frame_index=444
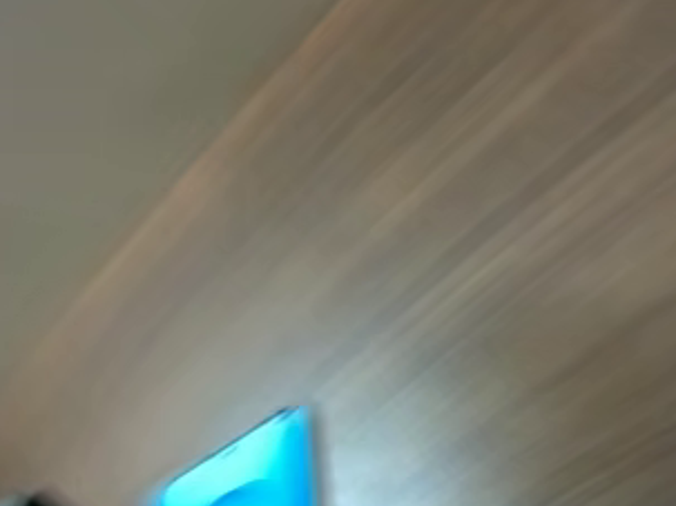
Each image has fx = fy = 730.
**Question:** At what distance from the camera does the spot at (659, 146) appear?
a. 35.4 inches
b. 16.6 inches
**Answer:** b.

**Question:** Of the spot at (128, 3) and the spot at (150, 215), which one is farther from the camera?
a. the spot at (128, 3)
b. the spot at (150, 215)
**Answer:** b.

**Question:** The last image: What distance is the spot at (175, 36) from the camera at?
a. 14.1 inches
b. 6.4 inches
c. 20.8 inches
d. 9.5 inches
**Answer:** c.

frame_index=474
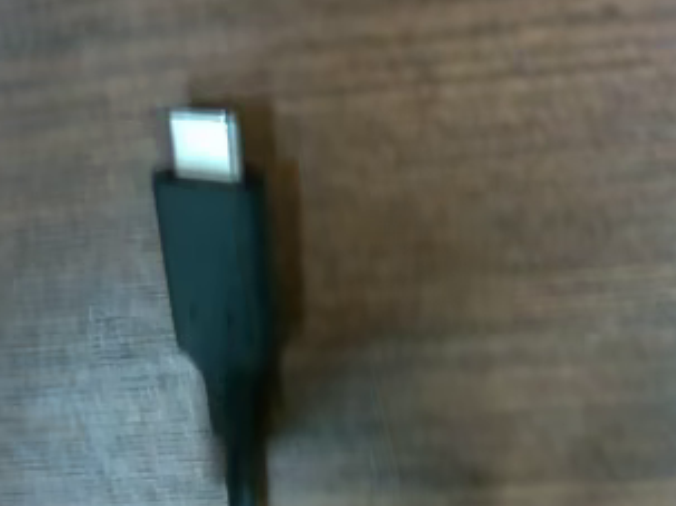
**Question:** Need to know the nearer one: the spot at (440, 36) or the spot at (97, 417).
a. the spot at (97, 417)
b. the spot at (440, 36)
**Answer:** b.

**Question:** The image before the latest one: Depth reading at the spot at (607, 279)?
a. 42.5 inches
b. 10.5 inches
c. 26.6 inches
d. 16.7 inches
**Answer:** d.

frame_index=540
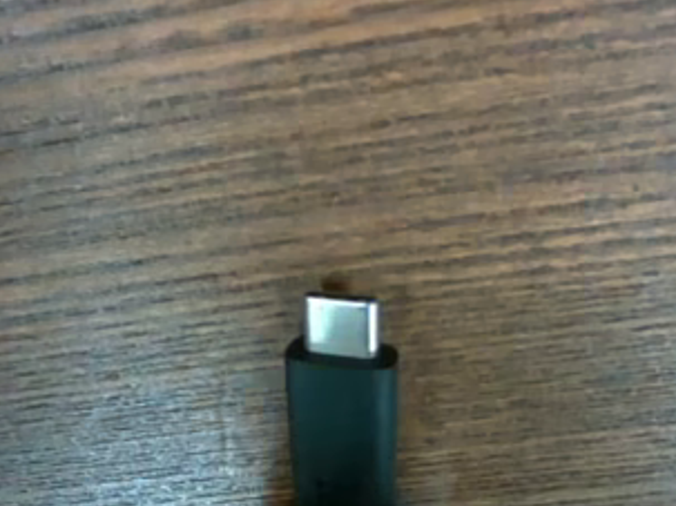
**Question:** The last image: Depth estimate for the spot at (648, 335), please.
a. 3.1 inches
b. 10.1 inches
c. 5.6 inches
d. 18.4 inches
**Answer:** a.

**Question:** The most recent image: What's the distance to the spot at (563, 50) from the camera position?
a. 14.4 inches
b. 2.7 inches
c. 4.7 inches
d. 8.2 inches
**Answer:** b.

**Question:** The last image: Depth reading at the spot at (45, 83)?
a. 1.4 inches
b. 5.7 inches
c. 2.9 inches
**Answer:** c.

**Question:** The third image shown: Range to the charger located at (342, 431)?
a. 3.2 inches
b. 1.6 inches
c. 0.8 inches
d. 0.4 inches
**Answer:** a.

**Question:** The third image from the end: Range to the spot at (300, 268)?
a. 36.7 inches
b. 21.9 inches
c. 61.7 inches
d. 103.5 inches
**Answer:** b.

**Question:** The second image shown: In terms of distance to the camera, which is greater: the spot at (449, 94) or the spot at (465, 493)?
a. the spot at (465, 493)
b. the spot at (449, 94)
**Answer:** a.

